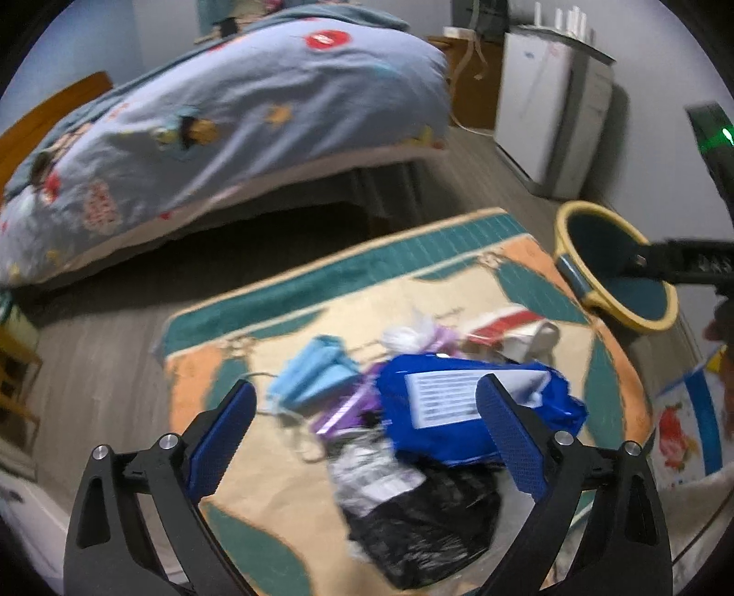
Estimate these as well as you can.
### Which one is deeper in the image, the blue face mask seen at (322,369) or the white appliance?
The white appliance

### Quick check: the blue face mask seen at (322,369) wider than 3 inches? Return a boolean.
False

### what is distance between the blue face mask seen at (322,369) and the white appliance seen at (562,127)
No need to be exact.
Roughly 37 inches

